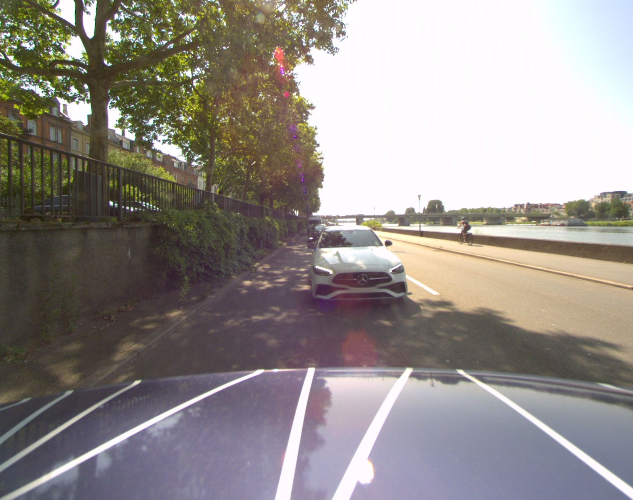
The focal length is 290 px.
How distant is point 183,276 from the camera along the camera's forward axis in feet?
19.1

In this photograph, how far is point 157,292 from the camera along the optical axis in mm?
6121

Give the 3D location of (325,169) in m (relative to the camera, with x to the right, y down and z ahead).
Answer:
(1.06, -10.15, 35.39)

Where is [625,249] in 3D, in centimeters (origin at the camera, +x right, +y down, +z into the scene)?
(987, -5, 950)

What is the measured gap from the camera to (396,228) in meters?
36.4

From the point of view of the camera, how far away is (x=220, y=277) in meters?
8.04

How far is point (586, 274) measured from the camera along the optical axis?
8469 mm

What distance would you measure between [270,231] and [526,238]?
14183mm

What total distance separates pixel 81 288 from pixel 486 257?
44.6ft

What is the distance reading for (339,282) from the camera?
5678mm

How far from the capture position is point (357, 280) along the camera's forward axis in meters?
5.48

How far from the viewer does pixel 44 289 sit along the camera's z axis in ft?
11.4

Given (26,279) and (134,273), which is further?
(134,273)

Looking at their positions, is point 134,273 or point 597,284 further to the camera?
point 597,284

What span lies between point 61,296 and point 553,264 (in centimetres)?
1349

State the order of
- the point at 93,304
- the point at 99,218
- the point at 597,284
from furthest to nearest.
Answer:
the point at 597,284 → the point at 99,218 → the point at 93,304

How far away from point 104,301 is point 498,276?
32.1 feet

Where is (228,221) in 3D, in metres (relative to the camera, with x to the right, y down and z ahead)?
(-3.04, -1.01, 9.83)

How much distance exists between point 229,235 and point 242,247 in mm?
2235

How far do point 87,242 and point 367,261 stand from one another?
472cm

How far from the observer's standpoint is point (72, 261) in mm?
3963

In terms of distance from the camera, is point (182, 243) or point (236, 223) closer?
point (182, 243)

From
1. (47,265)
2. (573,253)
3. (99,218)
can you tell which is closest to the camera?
(47,265)
